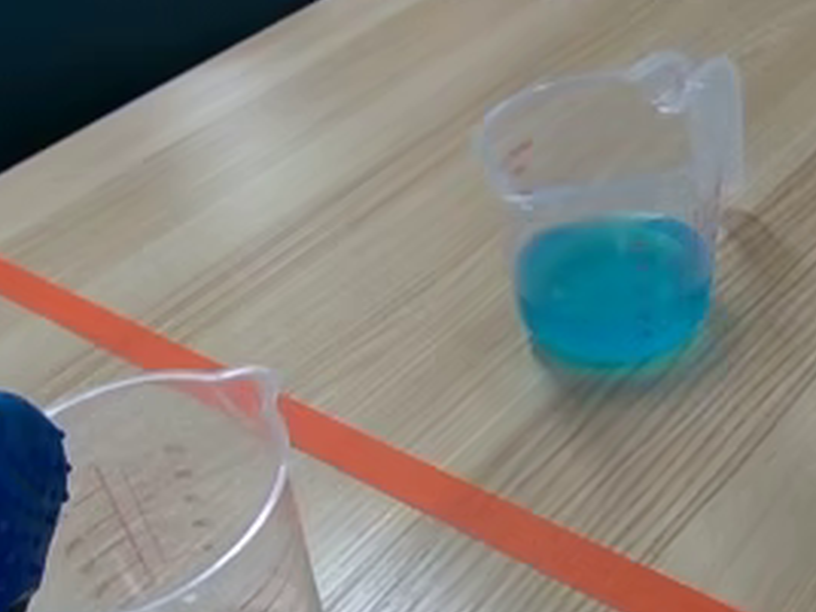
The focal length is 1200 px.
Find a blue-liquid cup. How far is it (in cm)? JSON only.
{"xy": [601, 263], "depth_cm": 42.4}
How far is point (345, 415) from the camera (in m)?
0.46
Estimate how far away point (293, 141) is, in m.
0.66
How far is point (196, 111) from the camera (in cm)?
71.1
